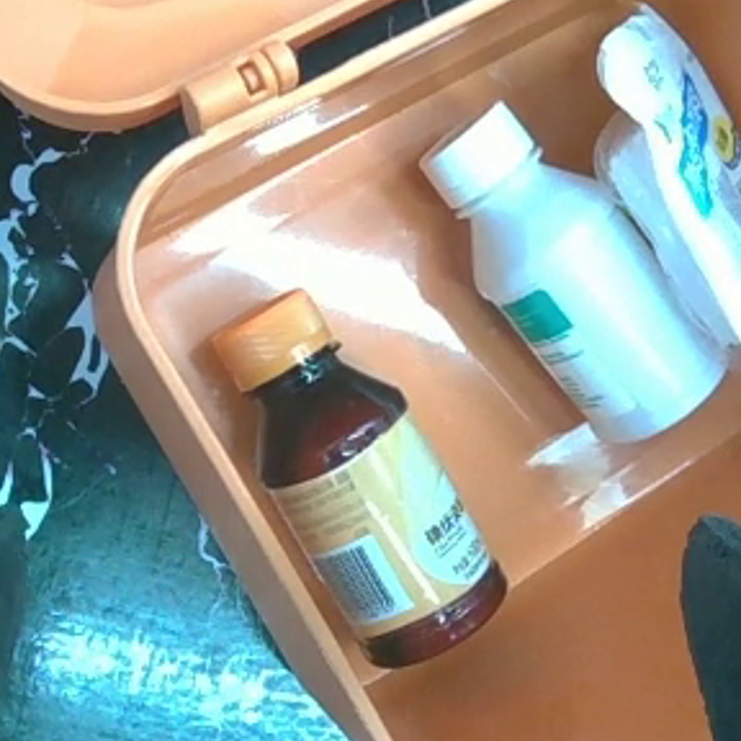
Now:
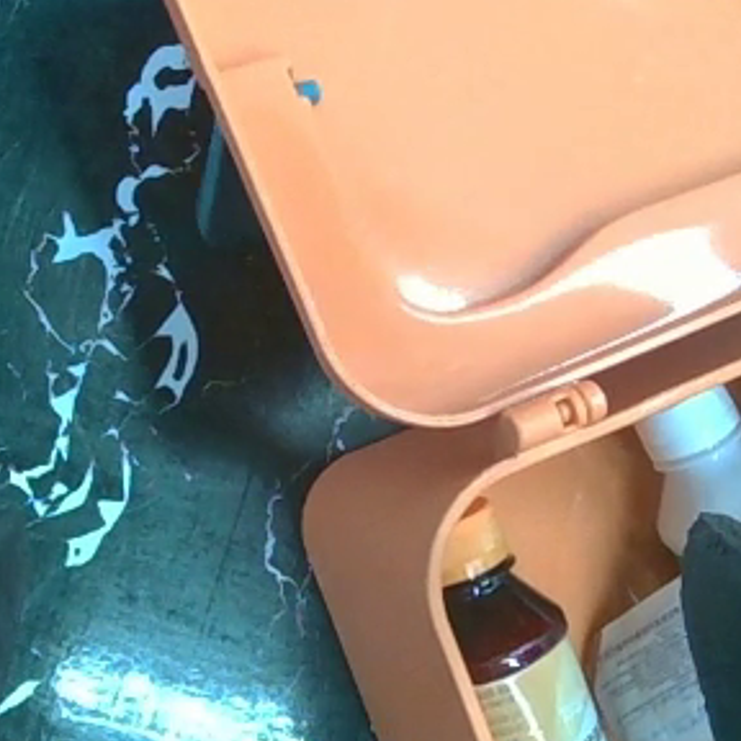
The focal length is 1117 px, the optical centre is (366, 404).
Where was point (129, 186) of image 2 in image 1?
[24, 173]
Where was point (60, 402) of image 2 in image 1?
out of view
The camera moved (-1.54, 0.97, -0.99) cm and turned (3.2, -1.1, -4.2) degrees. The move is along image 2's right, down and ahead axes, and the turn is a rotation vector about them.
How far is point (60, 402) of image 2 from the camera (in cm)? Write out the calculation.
In image 1: out of view, so can't triangulate
Estimated depth ~ 30.5 cm
